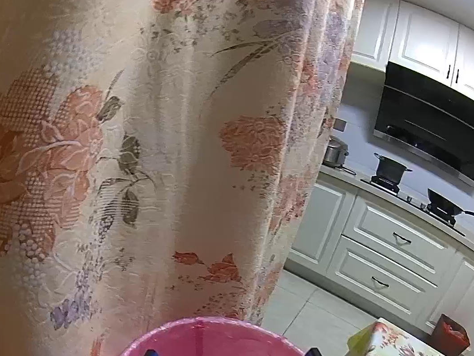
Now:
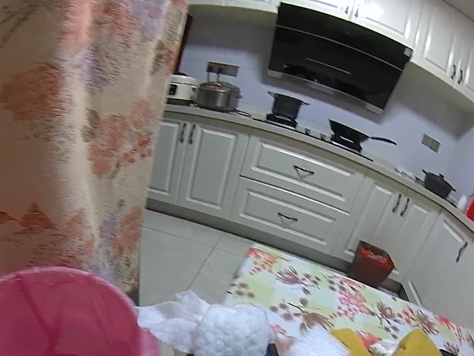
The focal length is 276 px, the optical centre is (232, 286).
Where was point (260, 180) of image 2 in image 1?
[360, 241]
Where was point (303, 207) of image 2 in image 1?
[396, 275]
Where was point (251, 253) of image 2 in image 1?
[378, 326]
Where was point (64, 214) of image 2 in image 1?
[251, 270]
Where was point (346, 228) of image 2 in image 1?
[432, 300]
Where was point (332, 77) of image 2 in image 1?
[432, 144]
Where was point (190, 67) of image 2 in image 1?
hidden
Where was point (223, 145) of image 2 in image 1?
[330, 202]
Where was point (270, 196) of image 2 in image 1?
[367, 259]
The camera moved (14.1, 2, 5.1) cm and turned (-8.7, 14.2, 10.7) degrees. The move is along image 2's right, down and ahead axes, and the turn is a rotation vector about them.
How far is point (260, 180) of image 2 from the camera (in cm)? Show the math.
Match in image 1: (360, 241)
Lens distortion: too large to triangulate
Estimated depth ~ 160.7 cm
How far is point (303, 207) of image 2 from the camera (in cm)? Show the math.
Match in image 1: (396, 275)
Lens distortion: too large to triangulate
Estimated depth ~ 163.8 cm
